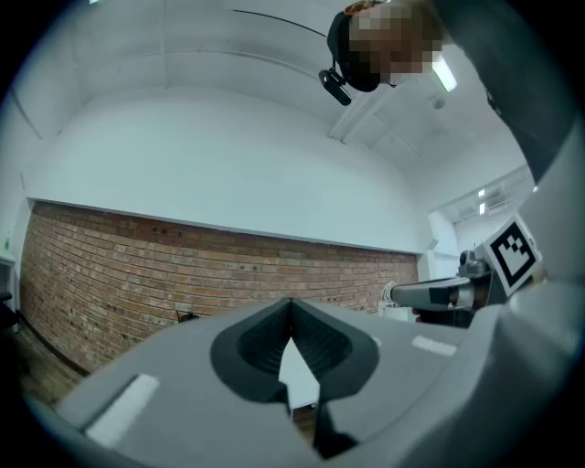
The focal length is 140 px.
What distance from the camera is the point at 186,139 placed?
78.6 centimetres

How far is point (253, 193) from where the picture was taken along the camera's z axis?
0.883 m

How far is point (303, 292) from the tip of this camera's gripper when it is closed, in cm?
94.6

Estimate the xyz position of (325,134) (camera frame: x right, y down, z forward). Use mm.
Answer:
(421, -1178, 1424)

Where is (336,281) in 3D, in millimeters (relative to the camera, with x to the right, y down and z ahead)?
(390, 407, 1103)

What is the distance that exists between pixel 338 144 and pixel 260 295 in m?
1.782

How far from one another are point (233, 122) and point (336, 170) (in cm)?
107.4

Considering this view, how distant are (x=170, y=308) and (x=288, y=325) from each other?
97.7 centimetres

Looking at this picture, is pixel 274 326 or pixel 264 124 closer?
pixel 274 326

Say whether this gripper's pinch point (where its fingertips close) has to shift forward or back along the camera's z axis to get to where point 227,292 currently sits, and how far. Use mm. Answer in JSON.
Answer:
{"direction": "forward", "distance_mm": 677}

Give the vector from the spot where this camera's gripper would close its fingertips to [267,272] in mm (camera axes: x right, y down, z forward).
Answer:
(-167, 219, 808)

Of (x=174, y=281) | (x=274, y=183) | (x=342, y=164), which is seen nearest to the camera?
(x=174, y=281)

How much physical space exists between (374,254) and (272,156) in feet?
4.573

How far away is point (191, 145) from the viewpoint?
791 millimetres

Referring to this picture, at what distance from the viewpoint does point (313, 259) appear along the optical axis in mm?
1074

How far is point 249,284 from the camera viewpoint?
33.50 inches

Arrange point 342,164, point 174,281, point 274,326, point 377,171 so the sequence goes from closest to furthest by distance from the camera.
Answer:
point 274,326
point 174,281
point 342,164
point 377,171

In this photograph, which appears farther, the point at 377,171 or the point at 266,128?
the point at 377,171

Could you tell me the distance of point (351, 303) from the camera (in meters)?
1.096

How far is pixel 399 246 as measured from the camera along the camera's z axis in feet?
4.564

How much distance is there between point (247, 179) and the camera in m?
0.891

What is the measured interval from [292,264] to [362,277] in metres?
0.740

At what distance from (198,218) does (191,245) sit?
20.8 centimetres

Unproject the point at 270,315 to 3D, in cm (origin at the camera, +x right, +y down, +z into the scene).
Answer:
(-1.3, 5.3, 8.1)

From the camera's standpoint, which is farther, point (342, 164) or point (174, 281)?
point (342, 164)

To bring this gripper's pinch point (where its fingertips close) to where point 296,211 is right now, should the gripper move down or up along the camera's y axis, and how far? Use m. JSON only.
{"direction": "up", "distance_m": 0.206}

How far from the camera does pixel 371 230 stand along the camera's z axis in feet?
4.056
